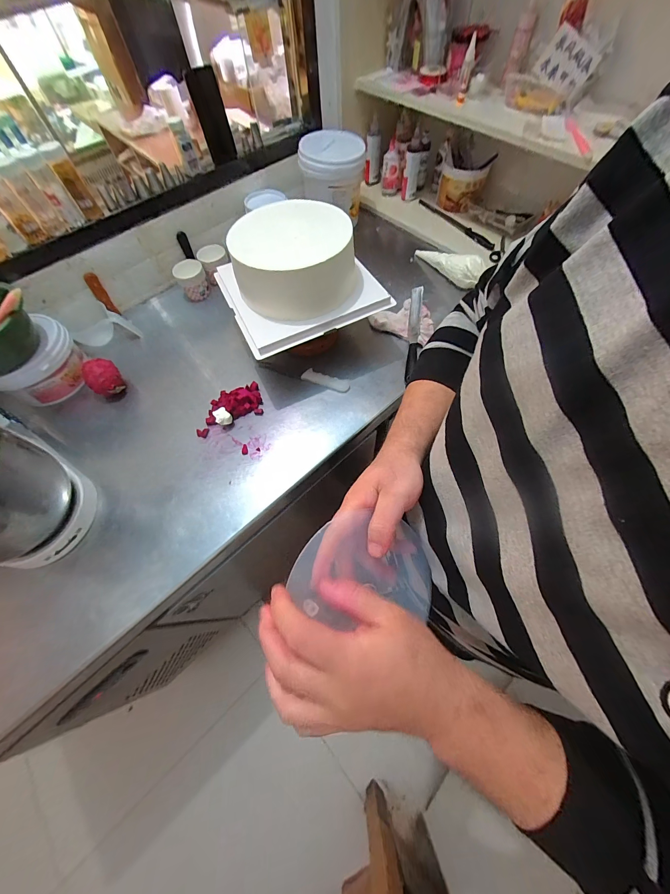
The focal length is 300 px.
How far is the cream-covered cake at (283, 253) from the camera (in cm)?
67.0
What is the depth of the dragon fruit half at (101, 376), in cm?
74.4
